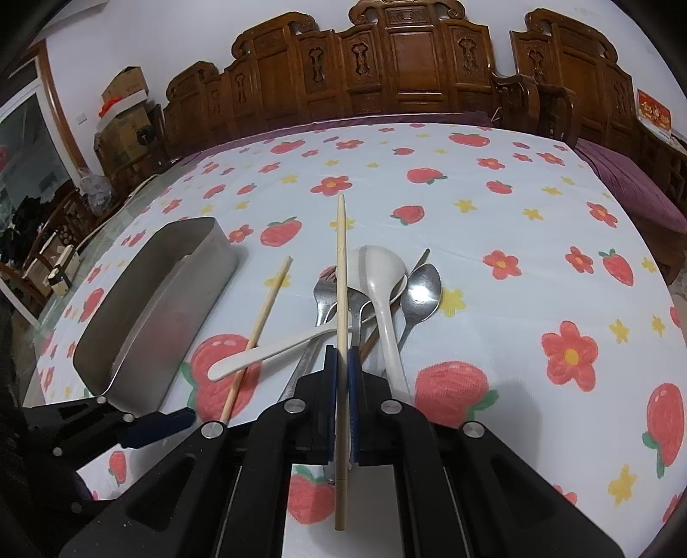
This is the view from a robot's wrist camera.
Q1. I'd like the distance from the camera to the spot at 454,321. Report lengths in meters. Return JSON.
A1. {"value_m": 0.175}

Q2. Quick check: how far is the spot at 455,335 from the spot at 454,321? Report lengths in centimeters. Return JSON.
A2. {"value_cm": 1.1}

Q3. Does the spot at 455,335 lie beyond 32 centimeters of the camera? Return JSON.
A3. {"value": false}

